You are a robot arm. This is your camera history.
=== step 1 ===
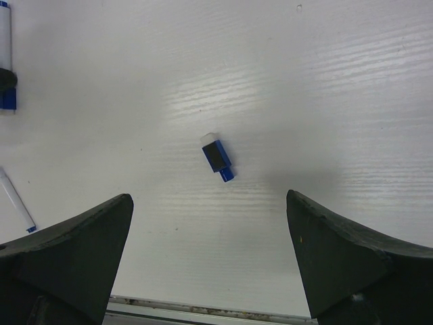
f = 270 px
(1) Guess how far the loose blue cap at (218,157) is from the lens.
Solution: In this image, the depth of the loose blue cap at (218,157) is roughly 208 millimeters.
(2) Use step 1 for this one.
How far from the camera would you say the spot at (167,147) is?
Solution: The spot at (167,147) sits 233 millimeters from the camera.
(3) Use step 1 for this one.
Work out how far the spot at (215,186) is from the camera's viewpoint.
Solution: Seen from the camera, the spot at (215,186) lies at a depth of 225 millimeters.
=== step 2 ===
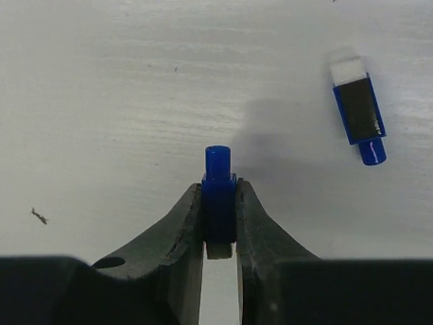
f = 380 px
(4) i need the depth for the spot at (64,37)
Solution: The camera depth at the spot at (64,37) is 167 millimeters.
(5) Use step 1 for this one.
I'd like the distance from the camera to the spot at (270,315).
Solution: From the lens, the spot at (270,315) is about 231 millimeters away.
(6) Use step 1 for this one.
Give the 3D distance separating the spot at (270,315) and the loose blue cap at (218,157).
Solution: A straight line from the spot at (270,315) to the loose blue cap at (218,157) would be 146 millimeters long.
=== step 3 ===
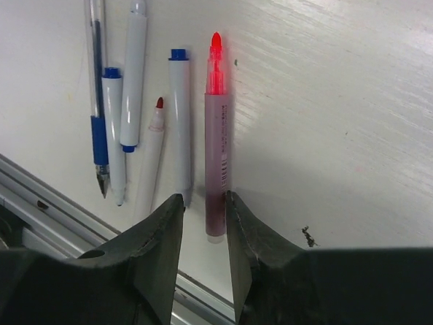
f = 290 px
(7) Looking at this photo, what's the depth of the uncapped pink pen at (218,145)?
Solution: The uncapped pink pen at (218,145) appears at a camera distance of 139 millimeters.
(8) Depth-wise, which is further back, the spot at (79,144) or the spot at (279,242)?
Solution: Checking the spot at (79,144) against the spot at (279,242), the farther from the camera turns out to be the spot at (79,144).
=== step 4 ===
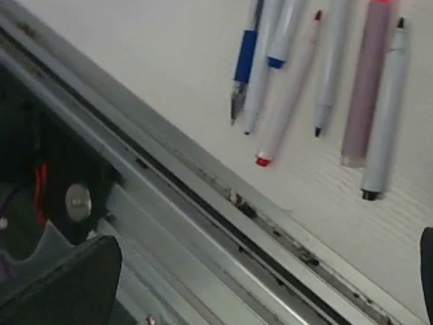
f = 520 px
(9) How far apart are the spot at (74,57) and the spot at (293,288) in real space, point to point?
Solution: Measured point to point, the spot at (74,57) and the spot at (293,288) are 255 millimeters apart.
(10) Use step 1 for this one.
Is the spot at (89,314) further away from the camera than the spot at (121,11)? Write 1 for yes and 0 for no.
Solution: 0
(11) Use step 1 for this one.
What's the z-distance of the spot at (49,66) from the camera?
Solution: Judging by eye, the spot at (49,66) is 260 millimeters from the camera.
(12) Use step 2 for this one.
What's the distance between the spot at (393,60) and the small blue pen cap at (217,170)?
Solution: The segment joining the spot at (393,60) and the small blue pen cap at (217,170) has a length of 74 millimeters.
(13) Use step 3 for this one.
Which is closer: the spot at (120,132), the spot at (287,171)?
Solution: Looking at the spot at (120,132) and the spot at (287,171), the camera sits closer to the spot at (287,171).
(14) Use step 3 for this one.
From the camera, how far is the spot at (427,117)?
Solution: The estimated depth of the spot at (427,117) from the camera is 109 millimeters.
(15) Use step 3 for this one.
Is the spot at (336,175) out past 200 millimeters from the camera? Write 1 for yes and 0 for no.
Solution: 0
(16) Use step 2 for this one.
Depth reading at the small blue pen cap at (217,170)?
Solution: The estimated depth of the small blue pen cap at (217,170) from the camera is 133 millimeters.
